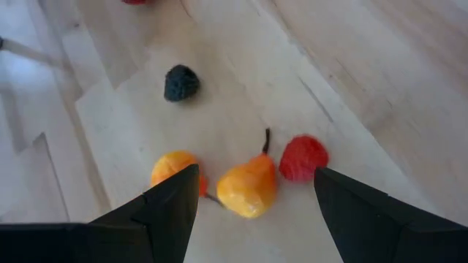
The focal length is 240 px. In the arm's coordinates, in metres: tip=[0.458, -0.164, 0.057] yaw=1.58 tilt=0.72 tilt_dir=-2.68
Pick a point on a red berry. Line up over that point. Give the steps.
Red berry: at (303, 156)
Spot straight below the gripper: (265, 177)
Offset right in the picture ~ 0.019 m
Offset up in the picture ~ 0.010 m
Picture right, in the arm's axes = (cos(yaw), sin(yaw)) = (cos(1.58), sin(1.58)) = (-0.009, 1.000)
Picture up, in the arm's axes = (-sin(yaw), cos(yaw)) = (-1.000, -0.009)
Move = offset right * picture right + offset up * picture up = 0.019 * (-0.009, 1.000) + 0.010 * (-1.000, -0.009) = (-0.010, 0.019) m
Target = tip + move = (0.458, -0.164) + (-0.010, 0.019) = (0.448, -0.145) m
Length of the move = sqrt((-0.010)**2 + 0.019**2) = 0.021 m
Already lined up (within 0.02 m)? 0.021 >= 0.02, so no
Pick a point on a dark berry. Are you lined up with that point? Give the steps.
Dark berry: at (180, 82)
Spot straight below the gripper: (265, 177)
Offset right in the picture ~ -0.053 m
Offset up in the picture ~ 0.062 m
Picture right, in the arm's axes = (cos(yaw), sin(yaw)) = (cos(1.58), sin(1.58)) = (-0.009, 1.000)
Picture up, in the arm's axes = (-sin(yaw), cos(yaw)) = (-1.000, -0.009)
Move = offset right * picture right + offset up * picture up = -0.053 * (-0.009, 1.000) + 0.062 * (-1.000, -0.009) = (-0.062, -0.054) m
Target = tip + move = (0.458, -0.164) + (-0.062, -0.054) = (0.396, -0.218) m
Length of the move = sqrt((-0.062)**2 + (-0.054)**2) = 0.082 m
Lined up (within 0.02 m)? 0.082 >= 0.02, so no
